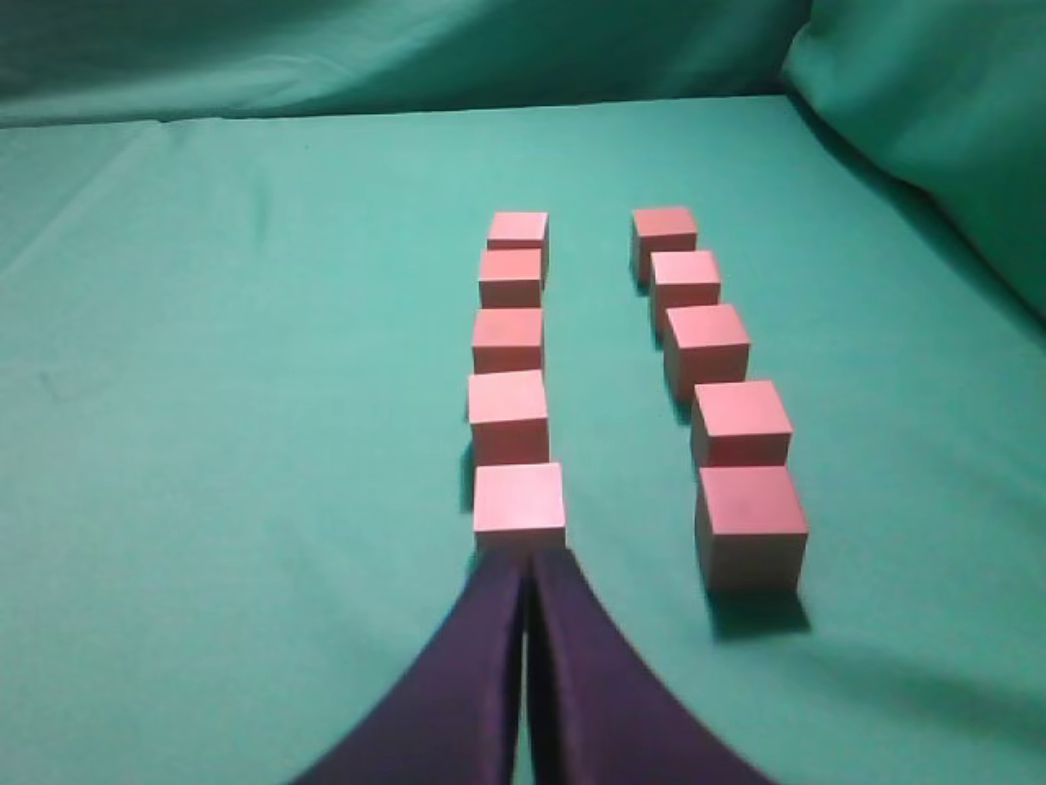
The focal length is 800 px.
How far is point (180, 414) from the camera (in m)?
0.351
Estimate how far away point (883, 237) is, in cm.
45.0
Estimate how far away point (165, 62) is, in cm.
69.9
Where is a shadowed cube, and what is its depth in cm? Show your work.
Position in the image: (659, 228)
Opposite edges: (631, 246), (695, 246)
Size in pixels = 695 - 631 = 64 px
Physical size ≈ 3.3 cm
Distance from the camera = focal length · physical size / size in pixels = 800 · 3.3 / 64 = 41.2 cm
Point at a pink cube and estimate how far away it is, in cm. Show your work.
Position in the image: (742, 429)
Opposite edges: (693, 423), (790, 423)
Size in pixels = 790 - 693 = 97 px
Physical size ≈ 3.4 cm
Distance from the camera = focal length · physical size / size in pixels = 800 · 3.4 / 97 = 28.0 cm
